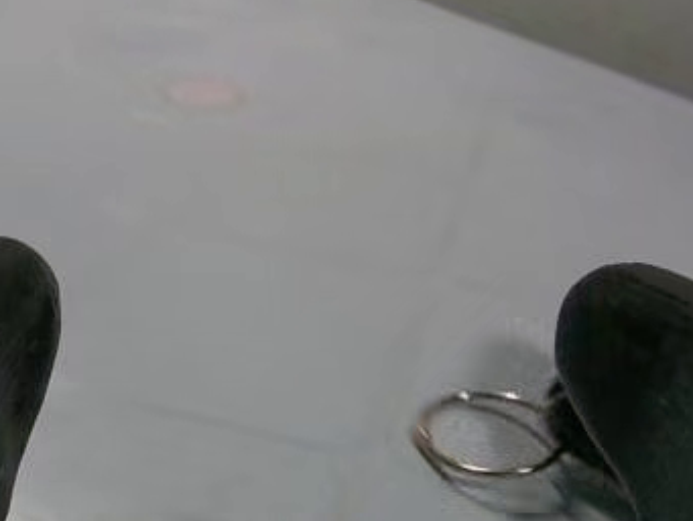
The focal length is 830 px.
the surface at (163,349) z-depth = 25.3cm.
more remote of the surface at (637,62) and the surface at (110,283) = The surface at (637,62).
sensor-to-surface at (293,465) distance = 22.0cm.
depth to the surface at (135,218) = 32.7cm.
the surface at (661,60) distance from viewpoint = 86.3cm.
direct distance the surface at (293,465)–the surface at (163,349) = 6.0cm.
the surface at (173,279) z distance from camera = 29.1cm.
